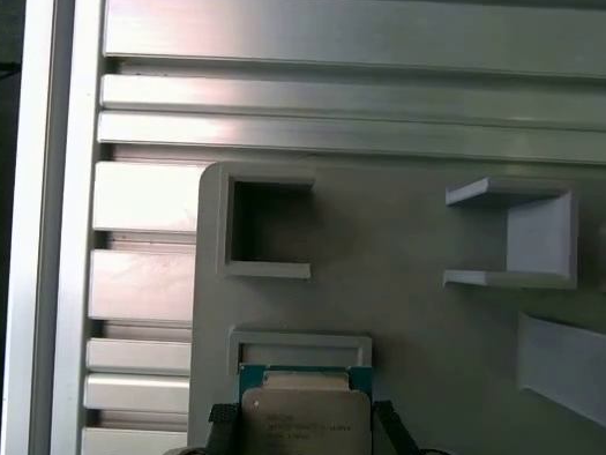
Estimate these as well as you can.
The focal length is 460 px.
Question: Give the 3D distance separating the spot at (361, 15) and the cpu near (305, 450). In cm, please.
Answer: About 18.4 cm, straight-line.

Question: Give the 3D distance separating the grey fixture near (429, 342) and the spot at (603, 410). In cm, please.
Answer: About 6.5 cm, straight-line.

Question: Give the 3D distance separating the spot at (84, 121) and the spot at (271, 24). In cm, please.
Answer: About 9.6 cm, straight-line.

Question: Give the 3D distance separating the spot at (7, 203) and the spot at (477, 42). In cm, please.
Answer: About 111.7 cm, straight-line.

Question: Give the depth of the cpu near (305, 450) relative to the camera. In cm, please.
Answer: 14.6 cm or so.

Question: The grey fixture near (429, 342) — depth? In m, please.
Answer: About 0.199 m from the camera.

